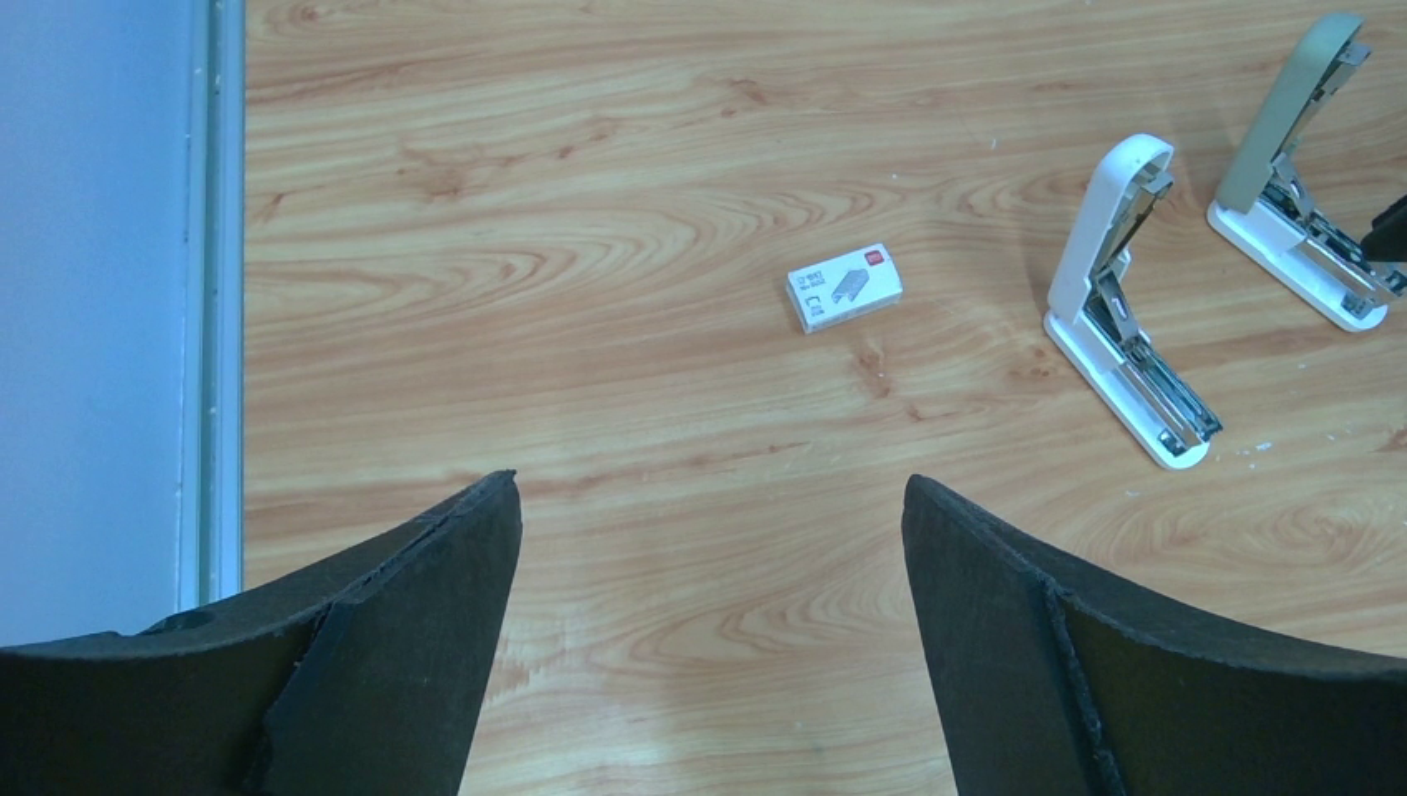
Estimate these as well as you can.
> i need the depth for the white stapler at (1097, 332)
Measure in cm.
Roughly 35.9 cm.
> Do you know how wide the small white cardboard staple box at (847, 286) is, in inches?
Roughly 1.3 in.
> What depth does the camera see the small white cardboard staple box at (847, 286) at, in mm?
Roughly 371 mm.
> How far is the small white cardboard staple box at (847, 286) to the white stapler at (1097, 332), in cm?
Roughly 12.7 cm.
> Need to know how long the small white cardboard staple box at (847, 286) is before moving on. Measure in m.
Roughly 0.057 m.
